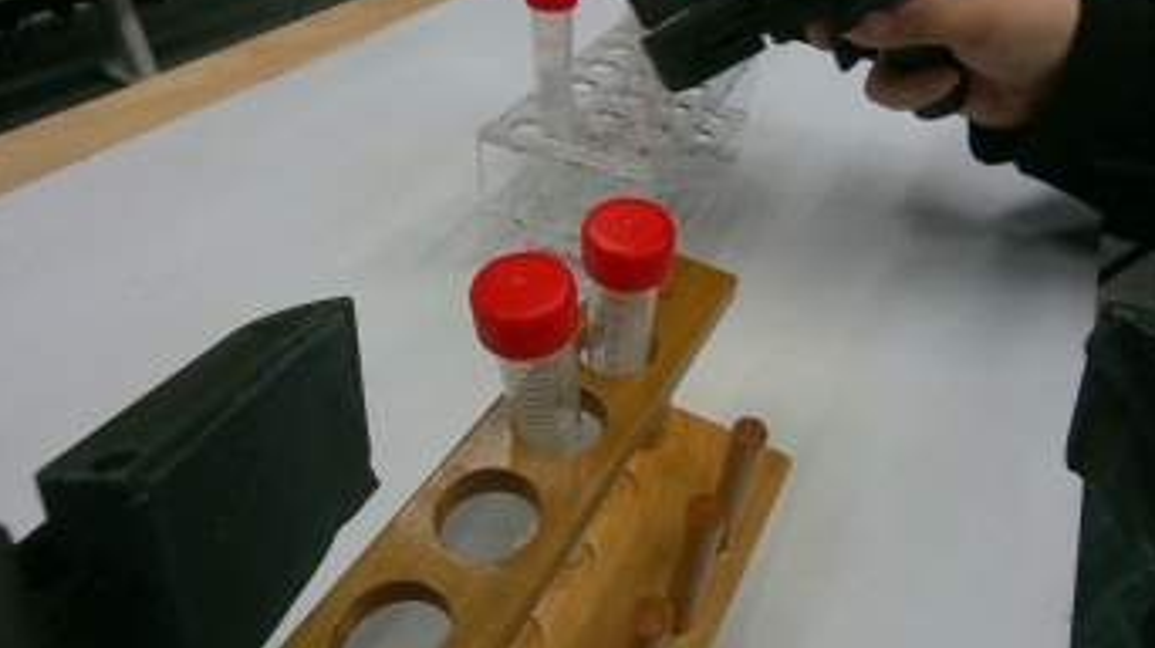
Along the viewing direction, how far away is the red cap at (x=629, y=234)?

Around 16.0 cm.

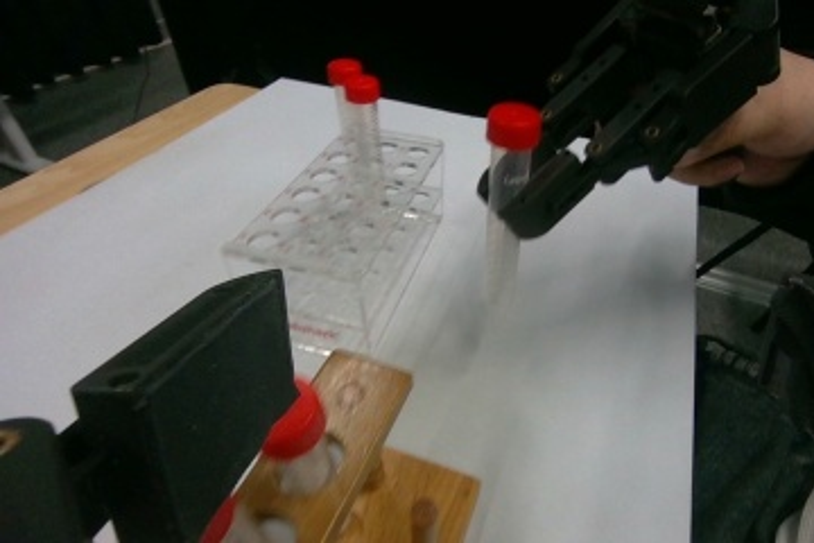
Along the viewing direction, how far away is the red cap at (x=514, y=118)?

Around 18.7 cm.

